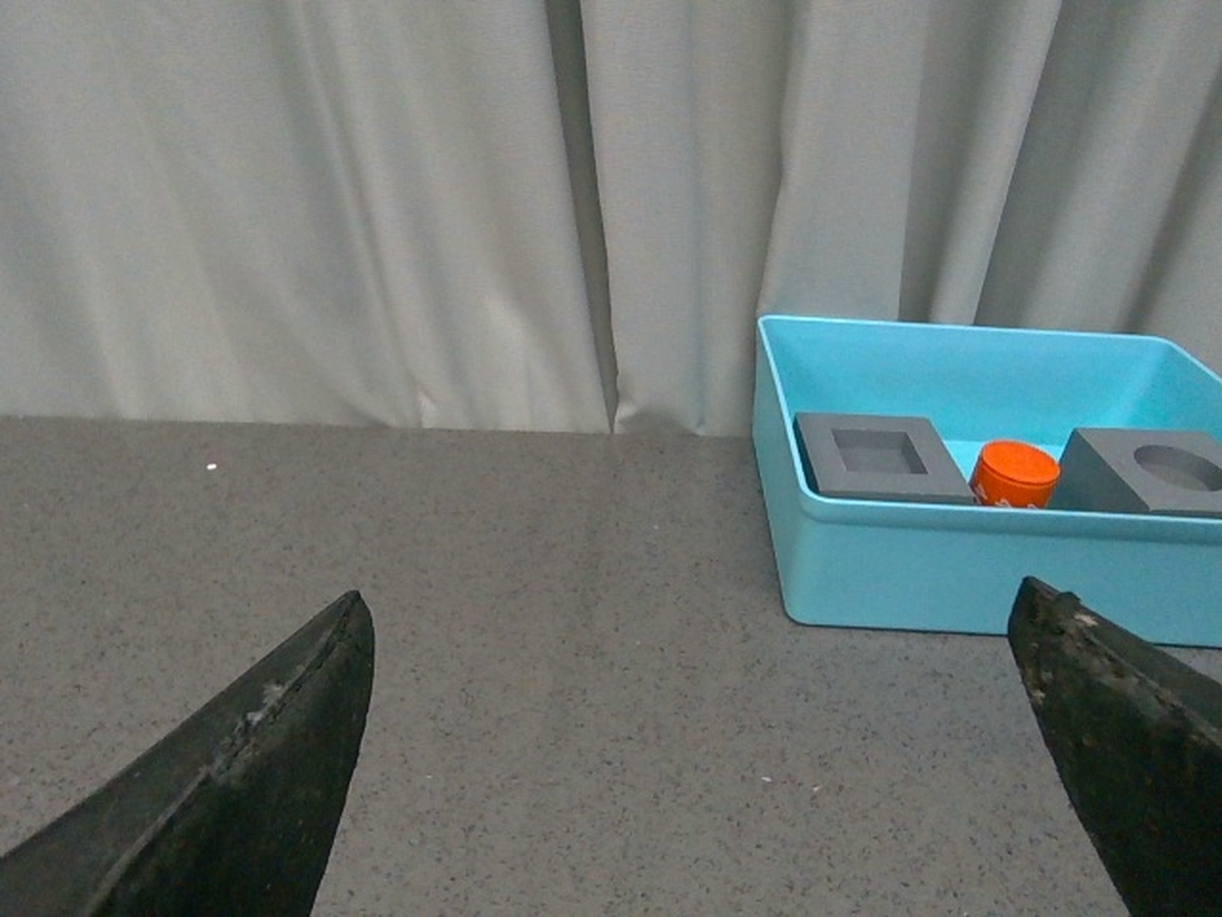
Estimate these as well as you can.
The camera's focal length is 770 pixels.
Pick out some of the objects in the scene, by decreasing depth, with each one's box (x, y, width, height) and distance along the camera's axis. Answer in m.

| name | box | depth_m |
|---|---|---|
| light gray curtain | [0, 0, 1222, 434] | 0.541 |
| gray block with square recess | [1050, 428, 172, 90] | 0.483 |
| gray block with square recess | [796, 413, 180, 91] | 0.482 |
| orange cylindrical container | [970, 439, 90, 69] | 0.478 |
| light blue plastic bin | [752, 315, 470, 331] | 0.426 |

